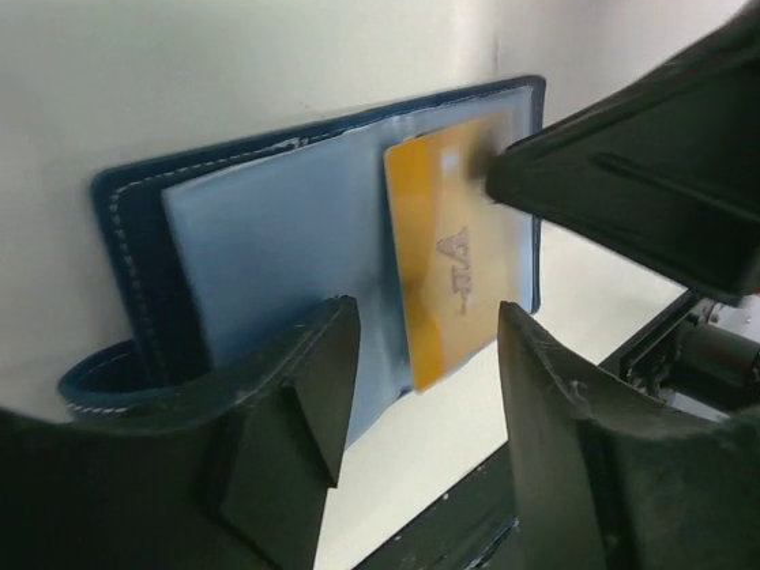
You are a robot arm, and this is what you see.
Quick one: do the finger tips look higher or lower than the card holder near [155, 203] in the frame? lower
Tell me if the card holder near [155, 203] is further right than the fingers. nope
